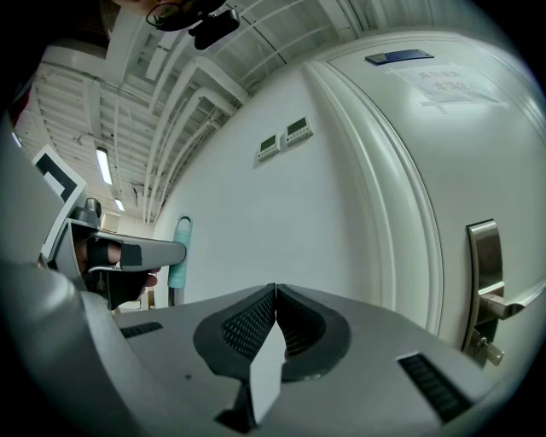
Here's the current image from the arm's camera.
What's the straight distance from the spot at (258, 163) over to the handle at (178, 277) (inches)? 16.1 in.
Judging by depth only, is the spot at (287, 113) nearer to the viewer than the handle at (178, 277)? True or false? False.
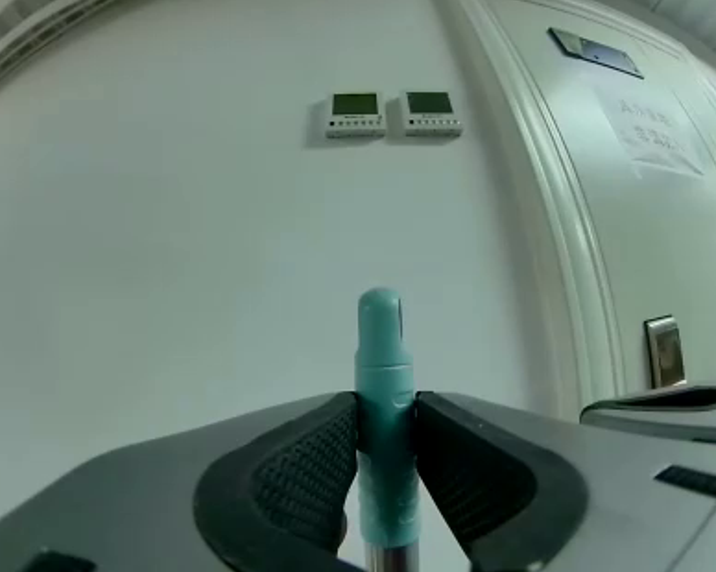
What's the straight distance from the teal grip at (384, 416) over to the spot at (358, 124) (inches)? 14.9 in.
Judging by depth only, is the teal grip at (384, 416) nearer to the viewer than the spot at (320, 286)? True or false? True.
